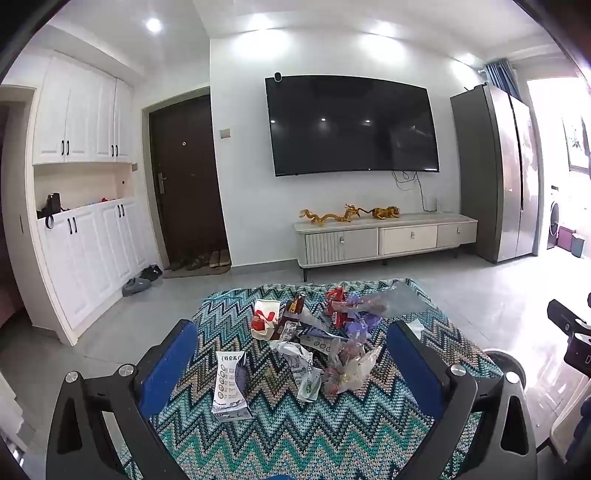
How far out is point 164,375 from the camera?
7.2 centimetres

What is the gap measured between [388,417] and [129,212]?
2.662 meters

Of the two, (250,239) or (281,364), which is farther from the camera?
(250,239)

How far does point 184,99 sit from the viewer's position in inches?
76.03

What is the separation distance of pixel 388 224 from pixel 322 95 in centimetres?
119.9

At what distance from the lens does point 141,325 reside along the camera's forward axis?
132.4 centimetres

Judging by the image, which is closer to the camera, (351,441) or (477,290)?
(351,441)

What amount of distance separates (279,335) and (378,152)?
6.040ft

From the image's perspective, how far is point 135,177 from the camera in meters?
2.038

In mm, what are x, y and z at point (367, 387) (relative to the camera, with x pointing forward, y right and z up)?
(295, 117, -199)

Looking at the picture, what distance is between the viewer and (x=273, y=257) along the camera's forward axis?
199.8 cm

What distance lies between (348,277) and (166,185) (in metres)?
2.255

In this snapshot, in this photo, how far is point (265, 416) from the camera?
10.46 inches

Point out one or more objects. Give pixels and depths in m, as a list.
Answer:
- dark door [185, 177]: 2.309 m
- flattened milk carton [231, 384]: 0.284 m
- TV cabinet [388, 236]: 1.704 m
- wall TV [351, 126]: 1.610 m
- zigzag-patterned cloth [288, 436]: 0.232 m

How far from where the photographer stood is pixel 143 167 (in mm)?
2022

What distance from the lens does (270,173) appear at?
1.760 metres

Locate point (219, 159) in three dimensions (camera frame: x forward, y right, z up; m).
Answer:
(1.721, -0.605, 0.821)

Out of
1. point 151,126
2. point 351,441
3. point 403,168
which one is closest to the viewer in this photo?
point 351,441
